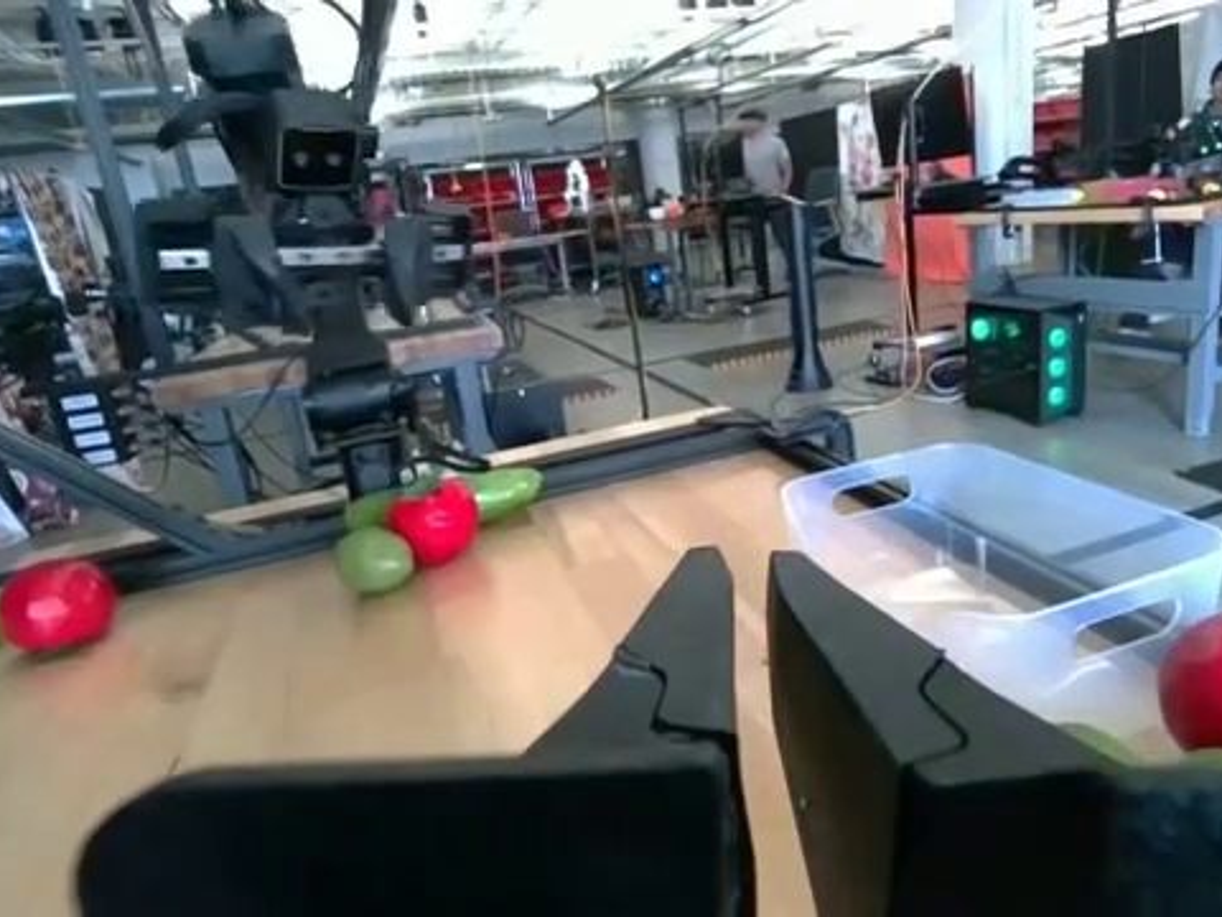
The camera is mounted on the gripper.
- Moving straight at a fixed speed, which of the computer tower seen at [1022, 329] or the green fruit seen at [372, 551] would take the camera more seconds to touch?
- The computer tower.
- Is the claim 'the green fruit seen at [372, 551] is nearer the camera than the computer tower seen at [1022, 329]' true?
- Yes.
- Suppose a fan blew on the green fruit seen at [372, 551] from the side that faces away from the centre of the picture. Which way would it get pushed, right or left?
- Right.
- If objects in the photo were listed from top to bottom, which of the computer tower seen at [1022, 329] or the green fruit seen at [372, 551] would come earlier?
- The computer tower.
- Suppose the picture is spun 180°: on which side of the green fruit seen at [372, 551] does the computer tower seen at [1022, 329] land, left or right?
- Left.
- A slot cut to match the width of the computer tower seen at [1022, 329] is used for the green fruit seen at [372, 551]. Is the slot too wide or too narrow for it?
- Too wide.
